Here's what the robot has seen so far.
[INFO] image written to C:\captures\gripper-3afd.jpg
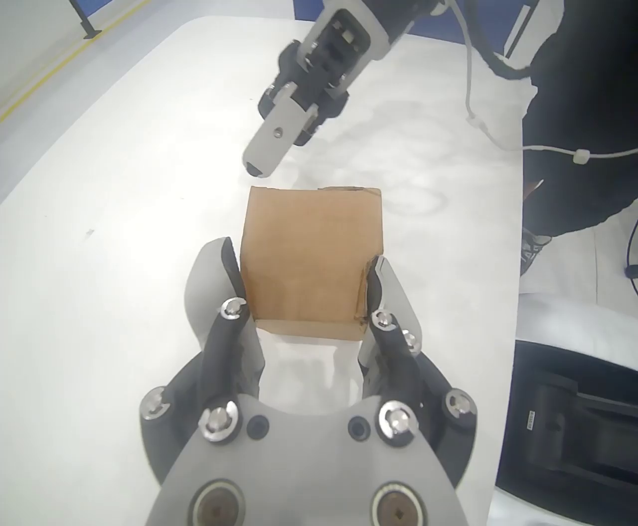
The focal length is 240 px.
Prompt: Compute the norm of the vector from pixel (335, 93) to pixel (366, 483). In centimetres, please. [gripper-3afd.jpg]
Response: About 18.2 centimetres.

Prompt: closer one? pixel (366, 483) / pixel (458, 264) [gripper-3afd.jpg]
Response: Pixel (366, 483).

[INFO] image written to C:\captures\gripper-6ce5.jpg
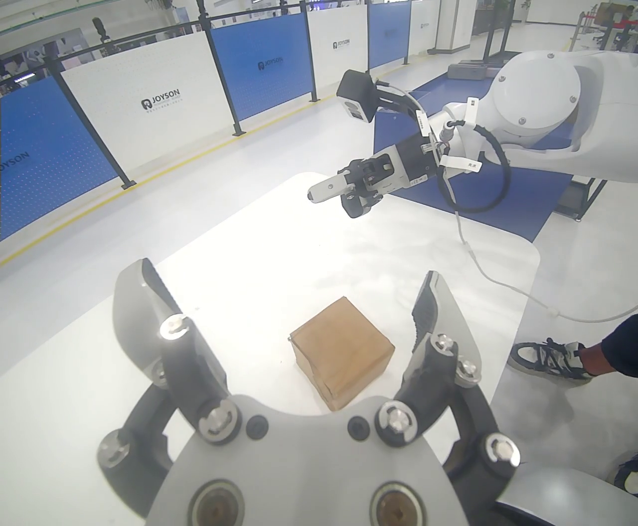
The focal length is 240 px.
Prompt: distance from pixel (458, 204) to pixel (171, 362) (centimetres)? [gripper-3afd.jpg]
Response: About 29.6 centimetres.

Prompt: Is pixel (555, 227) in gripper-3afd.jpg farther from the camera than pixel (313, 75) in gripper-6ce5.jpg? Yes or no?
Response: No.

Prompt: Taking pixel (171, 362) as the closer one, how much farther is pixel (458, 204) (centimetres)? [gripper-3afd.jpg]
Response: About 3.9 centimetres.

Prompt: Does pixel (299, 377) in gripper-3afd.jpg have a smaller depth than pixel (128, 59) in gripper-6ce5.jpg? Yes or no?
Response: Yes.

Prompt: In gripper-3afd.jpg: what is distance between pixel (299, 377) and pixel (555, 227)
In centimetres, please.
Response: About 95.3 centimetres.

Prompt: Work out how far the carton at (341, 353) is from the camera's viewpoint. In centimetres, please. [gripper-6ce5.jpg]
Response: About 24.6 centimetres.

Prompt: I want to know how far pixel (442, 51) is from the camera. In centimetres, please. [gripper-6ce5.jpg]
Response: About 440.1 centimetres.

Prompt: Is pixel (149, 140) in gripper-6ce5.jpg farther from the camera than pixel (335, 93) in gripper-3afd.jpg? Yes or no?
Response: Yes.

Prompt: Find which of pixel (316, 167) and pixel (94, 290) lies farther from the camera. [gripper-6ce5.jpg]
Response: Pixel (316, 167).

